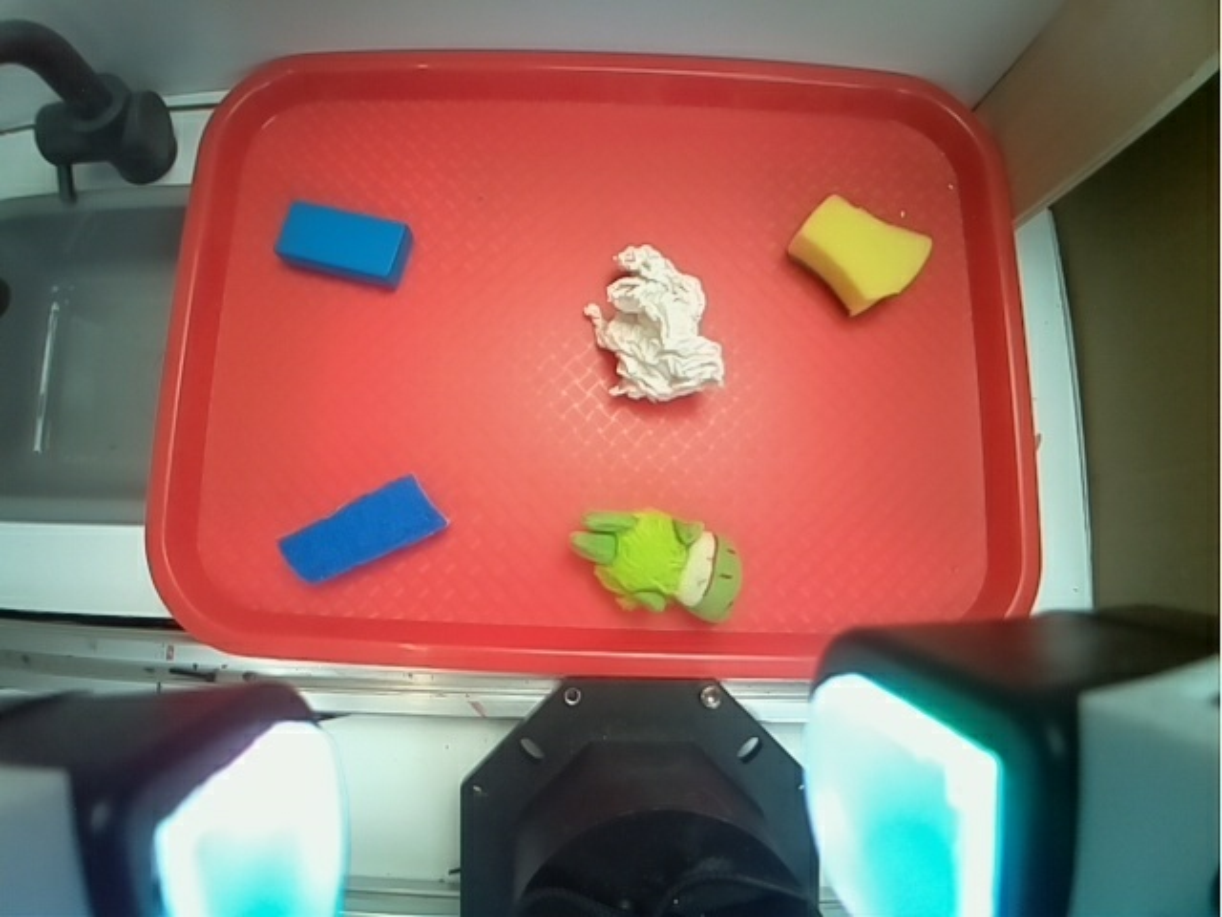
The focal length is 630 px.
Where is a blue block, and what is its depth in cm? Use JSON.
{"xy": [344, 241], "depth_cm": 29.2}
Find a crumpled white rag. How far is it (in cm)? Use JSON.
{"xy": [659, 323], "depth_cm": 27.7}
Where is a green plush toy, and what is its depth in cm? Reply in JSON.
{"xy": [659, 560], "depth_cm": 26.0}
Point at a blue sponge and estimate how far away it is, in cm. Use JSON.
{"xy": [363, 530], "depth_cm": 27.4}
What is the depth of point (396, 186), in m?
0.306
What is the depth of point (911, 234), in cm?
29.0
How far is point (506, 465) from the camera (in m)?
0.291
